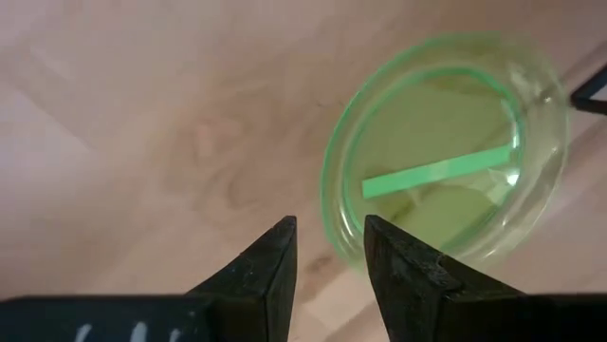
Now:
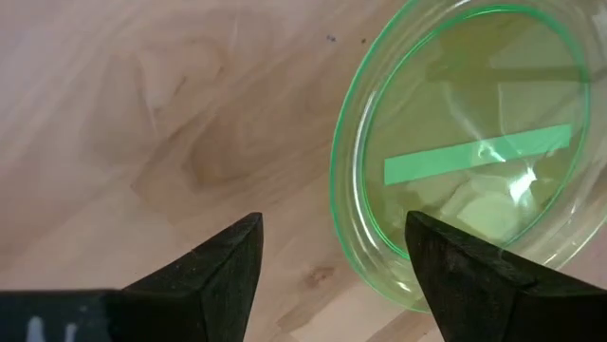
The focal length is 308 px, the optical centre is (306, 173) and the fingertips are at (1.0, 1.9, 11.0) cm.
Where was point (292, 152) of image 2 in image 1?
[295, 180]
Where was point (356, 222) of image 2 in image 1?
[342, 227]
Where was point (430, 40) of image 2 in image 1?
[390, 98]
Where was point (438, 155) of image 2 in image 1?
[402, 175]
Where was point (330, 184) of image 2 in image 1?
[322, 201]
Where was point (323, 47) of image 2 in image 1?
[313, 110]
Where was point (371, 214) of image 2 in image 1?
[355, 219]
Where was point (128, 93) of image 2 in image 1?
[187, 151]
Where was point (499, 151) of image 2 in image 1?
[451, 169]
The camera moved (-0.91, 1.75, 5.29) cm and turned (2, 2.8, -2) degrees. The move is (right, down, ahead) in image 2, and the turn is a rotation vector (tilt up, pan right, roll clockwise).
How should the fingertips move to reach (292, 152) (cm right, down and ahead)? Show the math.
Same point in image 1: (295, 180)
Lens distortion: small
Without the rotation = (295, 180) rotated by (-2, -2.8, 2) degrees = (279, 190)
Parallax in y = 190 - 152 = 38 px
Pixels from centre = 190 - 173 = 17 px
Depth = (focal length * move down - pixels from centre * move ahead) / parallax = (308 * 1.75 - 17 * 5.29) / 38 = (539 - 89.93) / 38 = 449.07 / 38 = 11.8 cm
Right of the camera = (x - centre x) * depth / focal length = (292 - 306) * 11.8 / 308 = -0.5 cm
Down from the camera = (y - centre y) * depth / focal length = (152 - 173) * 11.8 / 308 = -0.8 cm
From the fingertips = (right, down, depth) - fingertips = (-0.5, -0.8, 11.8) - (1.0, 1.9, 11.0) = (-1.5, -2.7, 0.8) cm
Between the fingers? no
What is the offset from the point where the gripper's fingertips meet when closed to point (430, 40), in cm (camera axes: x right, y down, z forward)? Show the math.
Same point in image 1: (390, 98)
Lens distortion: small
Without the rotation = (390, 98) rotated by (-2, -2.8, 2) degrees = (376, 113)
Parallax in y = 113 - 40 = 73 px
Pixels from centre = 113 - 173 = -60 px
Depth = (focal length * move down - pixels from centre * move ahead) / parallax = (308 * 1.75 - (-60) * 5.29) / 73 = (539 - (-317.4)) / 73 = 856.4 / 73 = 11.7 cm
Right of the camera = (x - centre x) * depth / focal length = (430 - 306) * 11.7 / 308 = 4.7 cm
Down from the camera = (y - centre y) * depth / focal length = (40 - 173) * 11.7 / 308 = -5.1 cm
From the fingertips = (right, down, depth) - fingertips = (4.7, -5.1, 11.7) - (1.0, 1.9, 11.0) = (3.7, -7.0, 0.7) cm
Between the fingers? no
